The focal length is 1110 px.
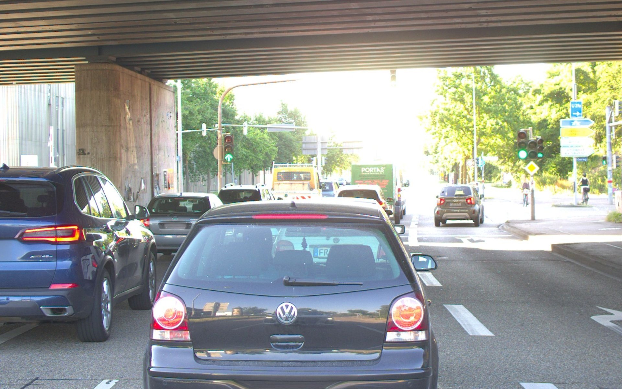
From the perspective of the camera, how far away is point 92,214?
34.7ft

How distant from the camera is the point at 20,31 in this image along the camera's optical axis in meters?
25.1

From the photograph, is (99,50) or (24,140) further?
(24,140)

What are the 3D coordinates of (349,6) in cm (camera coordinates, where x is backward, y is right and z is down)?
(-2208, 80, -363)

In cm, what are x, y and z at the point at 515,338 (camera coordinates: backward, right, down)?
(-1153, 215, 153)

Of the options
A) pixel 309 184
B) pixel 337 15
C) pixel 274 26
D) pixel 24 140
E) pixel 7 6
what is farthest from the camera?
pixel 24 140

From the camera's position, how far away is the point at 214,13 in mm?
22695

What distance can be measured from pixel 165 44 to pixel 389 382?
25496 millimetres

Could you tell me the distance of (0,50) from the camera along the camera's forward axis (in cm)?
2869

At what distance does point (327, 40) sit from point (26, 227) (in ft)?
65.4

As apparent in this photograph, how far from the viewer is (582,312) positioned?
13.9 metres

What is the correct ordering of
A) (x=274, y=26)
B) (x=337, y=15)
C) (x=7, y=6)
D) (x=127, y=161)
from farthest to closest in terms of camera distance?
(x=127, y=161)
(x=274, y=26)
(x=337, y=15)
(x=7, y=6)

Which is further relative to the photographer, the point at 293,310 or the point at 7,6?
the point at 7,6

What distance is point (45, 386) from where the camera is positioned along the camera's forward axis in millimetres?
8645

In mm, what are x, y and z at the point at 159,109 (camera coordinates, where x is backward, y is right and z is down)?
(-34010, -4583, -2474)

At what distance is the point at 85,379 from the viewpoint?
352 inches

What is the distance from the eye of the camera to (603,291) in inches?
660

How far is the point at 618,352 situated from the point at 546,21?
51.3 ft

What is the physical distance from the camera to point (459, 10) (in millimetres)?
23334

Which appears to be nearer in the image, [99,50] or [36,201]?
[36,201]

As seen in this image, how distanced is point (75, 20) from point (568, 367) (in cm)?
1621

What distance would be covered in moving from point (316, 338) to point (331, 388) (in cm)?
26

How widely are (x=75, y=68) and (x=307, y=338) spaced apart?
2954cm
